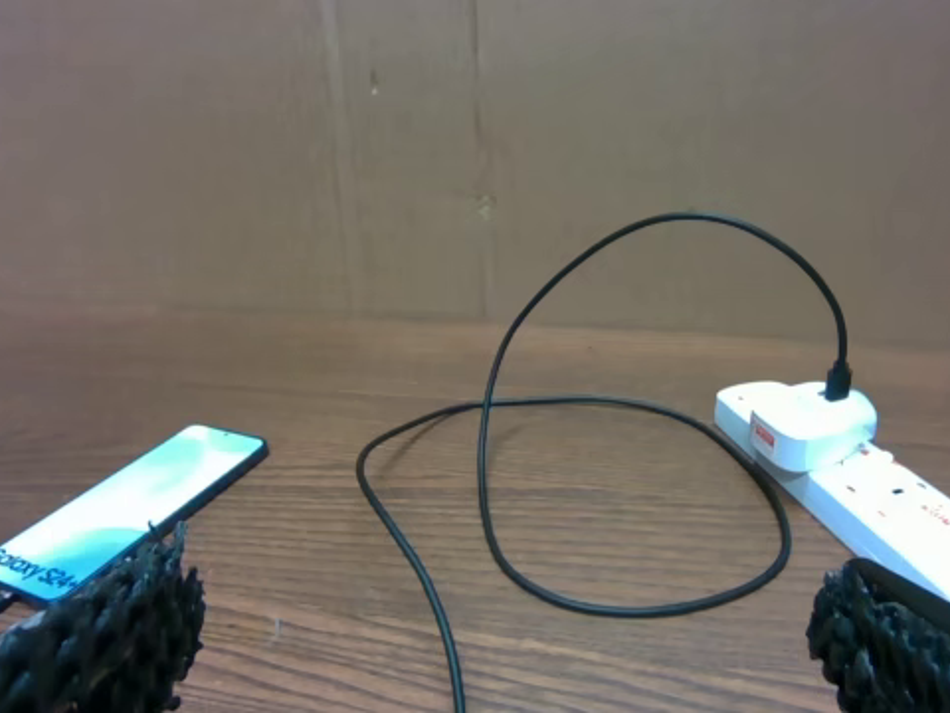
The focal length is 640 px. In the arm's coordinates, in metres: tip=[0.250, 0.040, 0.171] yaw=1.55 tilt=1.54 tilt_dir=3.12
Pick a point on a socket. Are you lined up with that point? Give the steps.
Socket: pixel (905, 504)
Where the gripper would land if lowered straight down: below the image
Gap right in the image ≈ 0.204 m
Gap up in the image ≈ 0.204 m
Image right, in the arm's axes = (cos(yaw), sin(yaw)) = (cos(1.55), sin(1.55)) = (0.021, 1.000)
Image up, in the arm's axes = (-sin(yaw), cos(yaw)) = (-1.000, 0.021)
Move = gap right × image right + gap up × image up = 0.204 × (0.021, 1.000) + 0.204 × (-1.000, 0.021) = (-0.200, 0.208) m
Target = tip + move = (0.250, 0.040) + (-0.200, 0.208) = (0.050, 0.248) m
Length of the move = √((-0.200)² + 0.208²) = 0.289 m
Lined up (within 0.02 m)? 0.289 ≥ 0.02, so no
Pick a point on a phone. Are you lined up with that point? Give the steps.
Phone: pixel (121, 509)
Where the gripper would land if lowered straight down: below the image
Gap right in the image ≈ -0.248 m
Gap up in the image ≈ 0.235 m
Image right, in the arm's axes = (cos(yaw), sin(yaw)) = (cos(1.55), sin(1.55)) = (0.021, 1.000)
Image up, in the arm's axes = (-sin(yaw), cos(yaw)) = (-1.000, 0.021)
Move = gap right × image right + gap up × image up = -0.248 × (0.021, 1.000) + 0.235 × (-1.000, 0.021) = (-0.240, -0.243) m
Target = tip + move = (0.250, 0.040) + (-0.240, -0.243) = (0.010, -0.203) m
Length of the move = √((-0.240)² + (-0.243)²) = 0.342 m
Lined up (within 0.02 m)? 0.342 ≥ 0.02, so no
